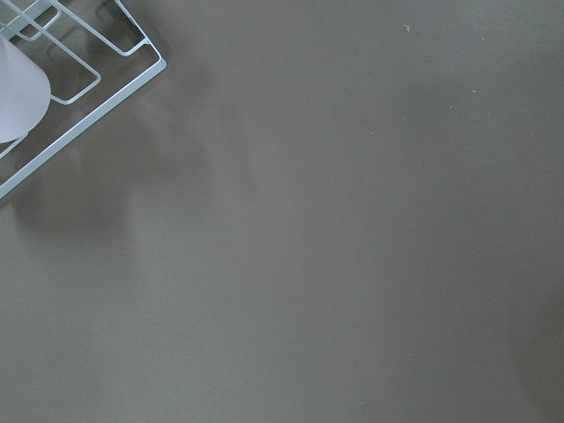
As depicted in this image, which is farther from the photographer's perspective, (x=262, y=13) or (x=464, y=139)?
(x=262, y=13)

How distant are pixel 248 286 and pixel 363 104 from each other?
0.651ft

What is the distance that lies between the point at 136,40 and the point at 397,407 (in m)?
0.417

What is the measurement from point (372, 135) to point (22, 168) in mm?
333

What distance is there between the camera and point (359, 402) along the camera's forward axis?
35.7 cm

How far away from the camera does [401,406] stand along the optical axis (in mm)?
354

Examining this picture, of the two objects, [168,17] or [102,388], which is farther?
[168,17]

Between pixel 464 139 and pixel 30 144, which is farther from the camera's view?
pixel 30 144

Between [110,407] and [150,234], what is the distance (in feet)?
0.528

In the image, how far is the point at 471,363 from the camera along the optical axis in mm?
352

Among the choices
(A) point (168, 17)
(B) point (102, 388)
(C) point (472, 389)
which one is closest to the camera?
(C) point (472, 389)

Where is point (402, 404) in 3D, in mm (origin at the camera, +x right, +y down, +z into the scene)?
(104, 165, 354)

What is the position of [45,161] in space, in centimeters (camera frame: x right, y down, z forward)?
(-23.1, -5.1, 39.8)

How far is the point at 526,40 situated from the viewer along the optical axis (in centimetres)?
37.3

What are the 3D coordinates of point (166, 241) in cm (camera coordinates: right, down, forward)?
(-10.9, 2.6, 38.3)

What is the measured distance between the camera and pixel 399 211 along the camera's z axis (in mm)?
369

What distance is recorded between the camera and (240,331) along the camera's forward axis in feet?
1.214

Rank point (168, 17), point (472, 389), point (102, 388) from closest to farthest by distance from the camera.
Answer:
point (472, 389) < point (102, 388) < point (168, 17)

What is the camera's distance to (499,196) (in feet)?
1.191

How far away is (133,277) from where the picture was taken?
382 mm

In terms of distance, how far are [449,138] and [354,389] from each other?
0.238m

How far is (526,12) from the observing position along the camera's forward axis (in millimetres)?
376

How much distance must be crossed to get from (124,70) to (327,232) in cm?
24.9
